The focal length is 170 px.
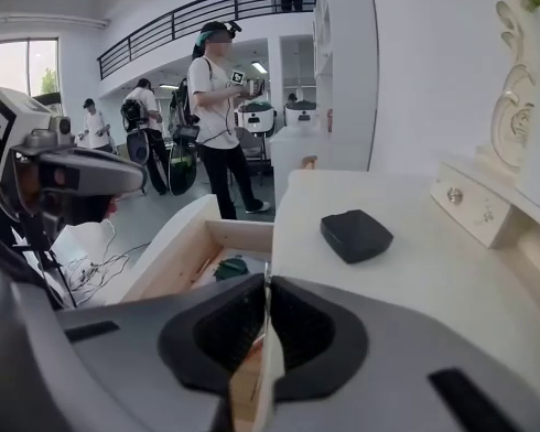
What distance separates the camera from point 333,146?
2.836 feet

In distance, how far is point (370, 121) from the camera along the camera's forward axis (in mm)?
745

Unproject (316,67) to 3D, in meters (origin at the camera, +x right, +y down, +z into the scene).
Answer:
(0.437, -1.368, 1.161)

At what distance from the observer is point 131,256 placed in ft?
4.28

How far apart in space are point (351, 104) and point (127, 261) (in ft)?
6.83

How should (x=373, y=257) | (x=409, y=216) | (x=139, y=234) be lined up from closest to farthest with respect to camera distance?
(x=373, y=257)
(x=409, y=216)
(x=139, y=234)

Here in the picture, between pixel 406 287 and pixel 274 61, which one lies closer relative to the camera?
pixel 406 287

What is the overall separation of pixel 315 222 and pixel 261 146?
1.96 meters

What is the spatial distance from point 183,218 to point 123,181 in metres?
0.20

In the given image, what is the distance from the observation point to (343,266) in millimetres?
166

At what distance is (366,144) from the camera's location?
82.2 centimetres

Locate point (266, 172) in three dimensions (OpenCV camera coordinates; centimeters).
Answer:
(-6.3, -67.4, 251.6)

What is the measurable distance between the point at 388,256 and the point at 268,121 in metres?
2.42

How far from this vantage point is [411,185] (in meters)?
0.30

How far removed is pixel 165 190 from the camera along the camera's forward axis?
2.38 m

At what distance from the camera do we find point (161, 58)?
2285 millimetres

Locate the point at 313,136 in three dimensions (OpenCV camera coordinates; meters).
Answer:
(0.286, -0.520, 0.989)

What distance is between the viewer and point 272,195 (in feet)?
6.58

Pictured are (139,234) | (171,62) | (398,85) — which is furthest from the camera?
(171,62)

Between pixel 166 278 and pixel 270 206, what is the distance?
1.55 metres

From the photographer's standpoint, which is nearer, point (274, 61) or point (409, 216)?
point (409, 216)

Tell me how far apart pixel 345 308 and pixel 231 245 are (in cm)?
34.1

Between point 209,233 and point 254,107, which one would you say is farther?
point 254,107
